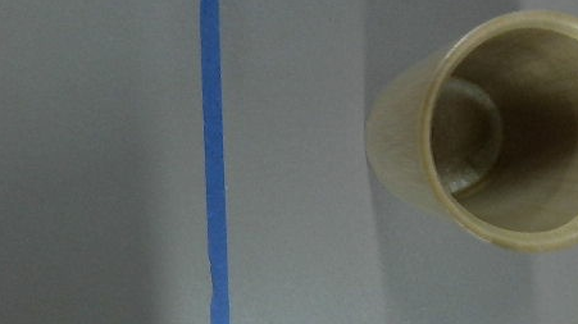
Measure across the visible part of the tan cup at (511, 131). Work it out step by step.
True span ≈ 8.2 cm
Edge pixels: (464, 227), (569, 15)
Span in the image = √((569 - 464)² + (227 - 15)²) = 237 px
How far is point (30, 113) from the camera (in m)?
0.31
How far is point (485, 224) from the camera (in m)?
0.20
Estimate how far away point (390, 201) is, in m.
0.33
